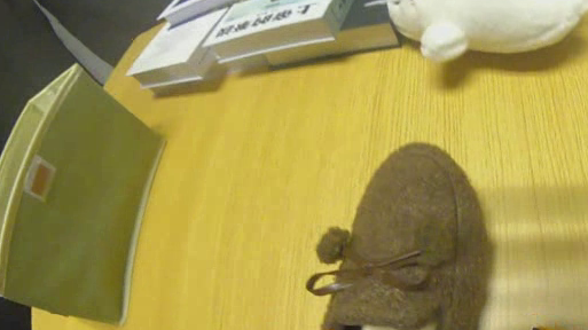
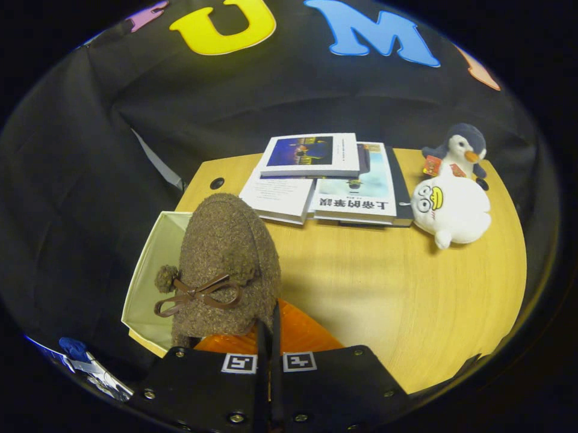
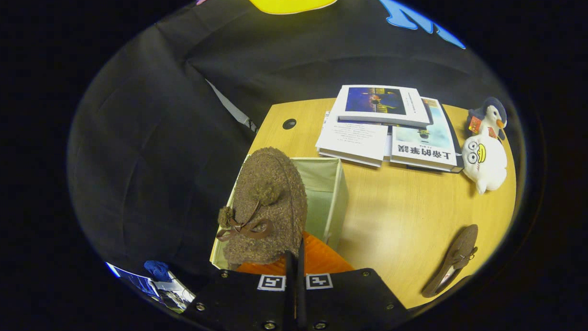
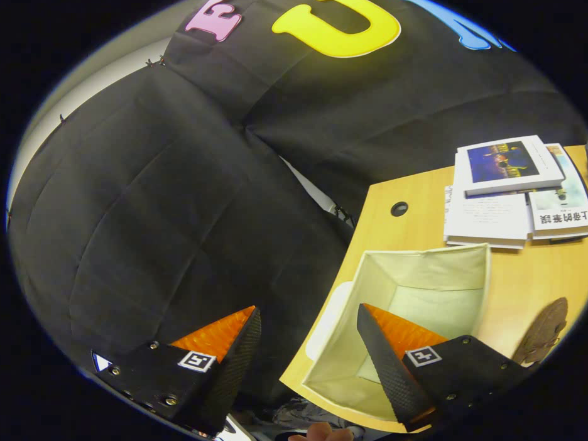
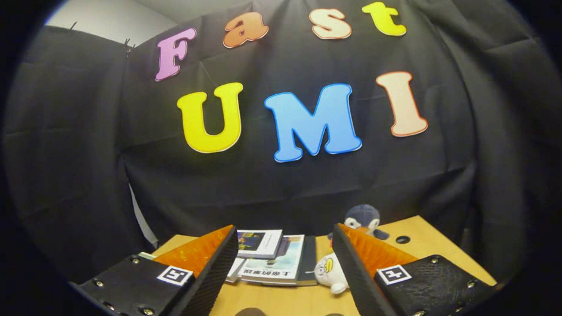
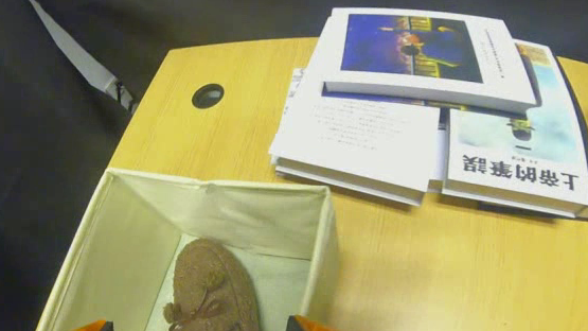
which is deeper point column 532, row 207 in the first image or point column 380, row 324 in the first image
Point column 532, row 207 in the first image

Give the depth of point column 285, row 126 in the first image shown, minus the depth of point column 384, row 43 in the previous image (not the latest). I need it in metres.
-0.243 metres

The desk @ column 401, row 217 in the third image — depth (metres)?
0.273 metres

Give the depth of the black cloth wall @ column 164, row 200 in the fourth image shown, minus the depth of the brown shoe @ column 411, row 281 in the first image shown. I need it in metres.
0.453 metres

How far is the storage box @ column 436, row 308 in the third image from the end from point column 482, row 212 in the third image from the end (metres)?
0.224 metres

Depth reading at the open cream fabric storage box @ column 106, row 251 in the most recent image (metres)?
0.257 metres

